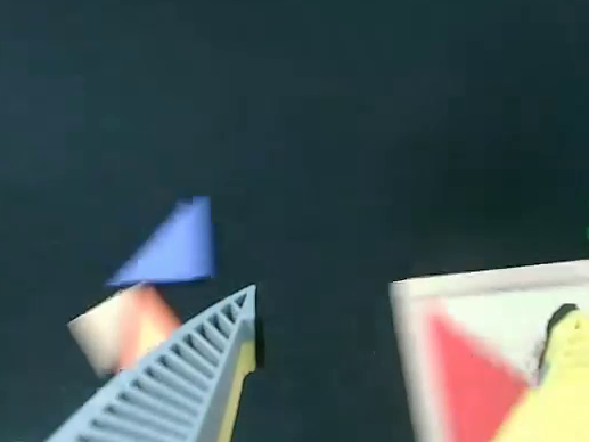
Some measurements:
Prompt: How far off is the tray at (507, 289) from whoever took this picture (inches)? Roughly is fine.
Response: 11 inches, roughly.

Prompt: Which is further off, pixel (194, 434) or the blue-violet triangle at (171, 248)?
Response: The blue-violet triangle at (171, 248) lies farther out.

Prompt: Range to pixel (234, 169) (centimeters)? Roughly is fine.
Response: Around 30 centimeters.

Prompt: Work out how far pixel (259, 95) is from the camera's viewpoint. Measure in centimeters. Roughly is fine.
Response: Depth: 31 centimeters.

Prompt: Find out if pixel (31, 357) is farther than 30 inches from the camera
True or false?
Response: false

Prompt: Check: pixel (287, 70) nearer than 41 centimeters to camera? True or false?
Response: true

